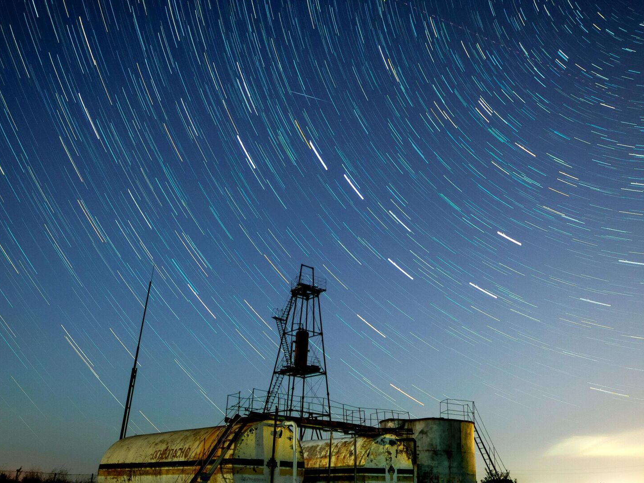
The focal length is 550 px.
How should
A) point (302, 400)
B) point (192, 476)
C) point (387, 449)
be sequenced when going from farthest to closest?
point (302, 400)
point (387, 449)
point (192, 476)

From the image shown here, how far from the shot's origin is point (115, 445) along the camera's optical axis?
3117cm

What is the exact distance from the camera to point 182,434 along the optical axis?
26883 mm

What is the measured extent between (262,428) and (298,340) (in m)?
14.1

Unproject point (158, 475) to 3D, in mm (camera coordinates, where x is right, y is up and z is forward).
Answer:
(-7490, -10821, 25824)

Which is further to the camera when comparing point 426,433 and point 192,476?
point 426,433

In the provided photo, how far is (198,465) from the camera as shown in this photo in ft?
77.4

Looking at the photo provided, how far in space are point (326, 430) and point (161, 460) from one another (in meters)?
7.95

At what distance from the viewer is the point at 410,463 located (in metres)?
28.6

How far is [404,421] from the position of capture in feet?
104

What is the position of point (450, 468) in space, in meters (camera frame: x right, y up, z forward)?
(6.99, -12.42, 29.46)

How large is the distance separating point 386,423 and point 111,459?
15.1 m

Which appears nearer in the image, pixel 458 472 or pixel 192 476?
pixel 192 476

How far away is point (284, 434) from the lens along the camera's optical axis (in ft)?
83.8

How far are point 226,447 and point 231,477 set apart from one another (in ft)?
3.93

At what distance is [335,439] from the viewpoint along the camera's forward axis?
29.4 metres

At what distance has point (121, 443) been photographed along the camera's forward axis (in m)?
30.7

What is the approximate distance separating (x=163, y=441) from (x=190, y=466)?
3929 mm

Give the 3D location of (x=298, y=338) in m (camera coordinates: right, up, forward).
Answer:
(-1.63, -6.88, 38.73)

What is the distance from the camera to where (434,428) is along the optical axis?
30187mm

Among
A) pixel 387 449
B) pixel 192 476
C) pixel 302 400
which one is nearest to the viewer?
pixel 192 476

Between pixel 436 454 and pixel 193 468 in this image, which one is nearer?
pixel 193 468

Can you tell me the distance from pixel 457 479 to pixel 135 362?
2228 centimetres
